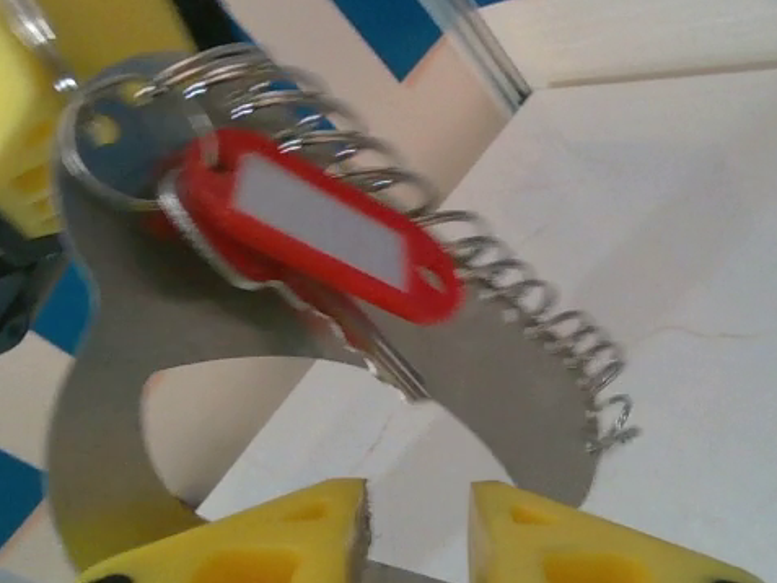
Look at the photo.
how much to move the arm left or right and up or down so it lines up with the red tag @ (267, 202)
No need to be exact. left: 2 cm and up: 4 cm
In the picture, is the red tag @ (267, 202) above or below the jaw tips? above
